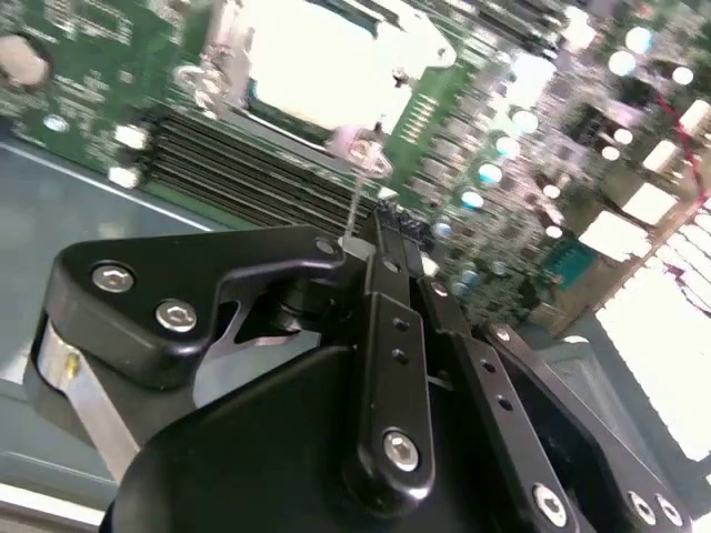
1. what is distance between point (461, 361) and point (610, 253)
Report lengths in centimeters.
About 14.0 cm.
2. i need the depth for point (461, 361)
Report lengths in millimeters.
About 91 mm.
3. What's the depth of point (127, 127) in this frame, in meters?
About 0.187 m.
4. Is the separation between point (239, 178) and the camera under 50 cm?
Yep.
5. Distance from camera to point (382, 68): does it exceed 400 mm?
Nope.
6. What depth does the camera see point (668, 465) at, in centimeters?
About 14.8 cm.
